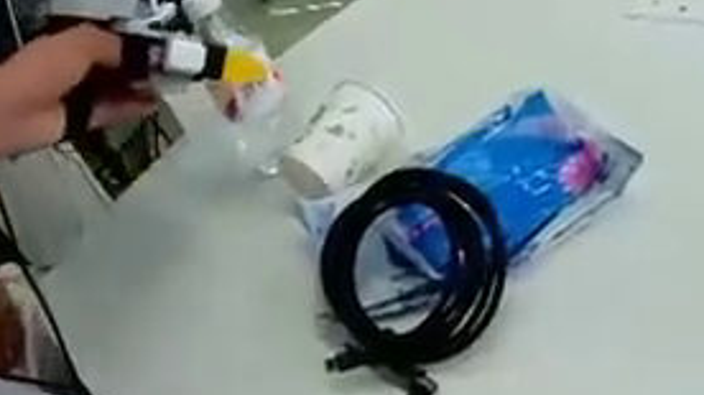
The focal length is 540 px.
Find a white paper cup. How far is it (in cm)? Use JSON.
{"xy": [358, 131], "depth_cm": 39.0}
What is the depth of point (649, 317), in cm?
26.4
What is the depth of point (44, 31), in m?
0.28
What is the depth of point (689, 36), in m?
0.45
